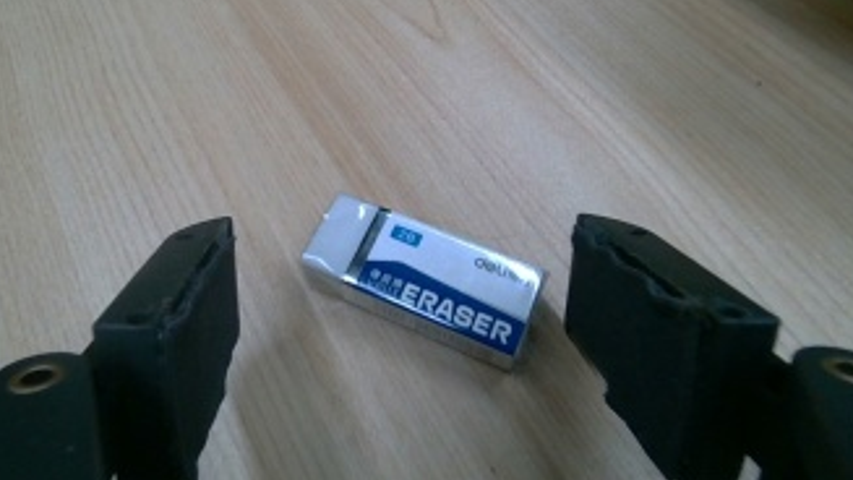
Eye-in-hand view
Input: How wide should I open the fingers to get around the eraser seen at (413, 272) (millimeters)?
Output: approximately 19 millimeters
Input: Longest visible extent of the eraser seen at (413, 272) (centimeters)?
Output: approximately 4.1 centimeters
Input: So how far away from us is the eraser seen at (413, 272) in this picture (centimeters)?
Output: approximately 10.3 centimeters
